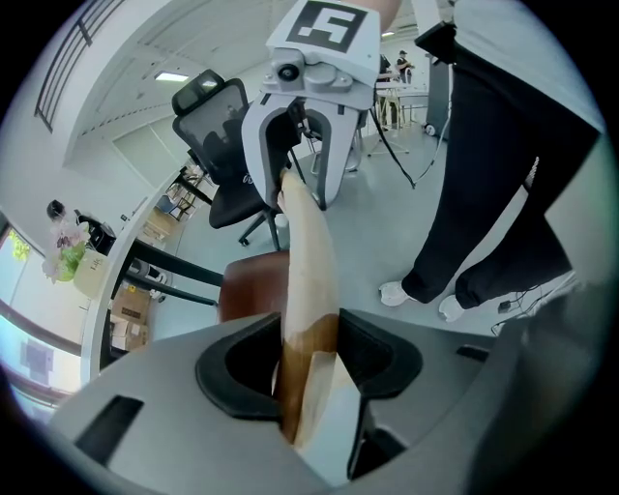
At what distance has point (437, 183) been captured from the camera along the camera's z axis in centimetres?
89.4

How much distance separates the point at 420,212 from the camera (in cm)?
83.0

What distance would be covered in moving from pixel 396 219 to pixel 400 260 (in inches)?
11.54

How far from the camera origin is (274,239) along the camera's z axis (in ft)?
3.12

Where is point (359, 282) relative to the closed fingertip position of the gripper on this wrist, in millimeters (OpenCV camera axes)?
(273, 157, 637)

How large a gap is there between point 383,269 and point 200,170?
16.301 feet

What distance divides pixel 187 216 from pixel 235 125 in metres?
2.77

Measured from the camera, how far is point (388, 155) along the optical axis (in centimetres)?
125.3

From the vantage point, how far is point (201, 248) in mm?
1375

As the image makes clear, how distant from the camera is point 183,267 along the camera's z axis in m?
0.42

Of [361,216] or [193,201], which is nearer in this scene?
[361,216]

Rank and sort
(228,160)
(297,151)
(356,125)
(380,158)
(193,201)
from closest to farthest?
(356,125), (228,160), (380,158), (297,151), (193,201)

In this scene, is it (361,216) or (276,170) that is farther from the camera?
(361,216)

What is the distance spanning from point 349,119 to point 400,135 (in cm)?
214.7

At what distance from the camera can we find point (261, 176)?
0.13 metres

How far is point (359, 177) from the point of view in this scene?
3.904 feet

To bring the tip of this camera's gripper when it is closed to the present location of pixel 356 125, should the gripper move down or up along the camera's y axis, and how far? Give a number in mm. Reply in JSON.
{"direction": "up", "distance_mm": 158}

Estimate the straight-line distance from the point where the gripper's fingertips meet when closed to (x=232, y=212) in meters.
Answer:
0.73

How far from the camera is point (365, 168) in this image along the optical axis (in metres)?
1.23

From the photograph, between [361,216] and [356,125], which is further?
[361,216]

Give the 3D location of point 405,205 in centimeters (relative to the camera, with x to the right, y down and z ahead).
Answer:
(69.4, -27.2, 89.7)

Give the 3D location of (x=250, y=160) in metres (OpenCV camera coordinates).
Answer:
(-0.055, -0.080, 0.123)

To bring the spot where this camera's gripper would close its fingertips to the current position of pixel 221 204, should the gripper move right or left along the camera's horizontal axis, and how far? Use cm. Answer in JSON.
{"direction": "left", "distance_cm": 49.7}

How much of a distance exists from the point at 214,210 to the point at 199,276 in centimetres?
42.5

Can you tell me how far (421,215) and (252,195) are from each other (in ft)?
3.44

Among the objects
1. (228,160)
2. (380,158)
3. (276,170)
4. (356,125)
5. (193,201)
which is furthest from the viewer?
(193,201)

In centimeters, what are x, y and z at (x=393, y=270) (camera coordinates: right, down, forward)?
(46.7, 14.3, 72.0)
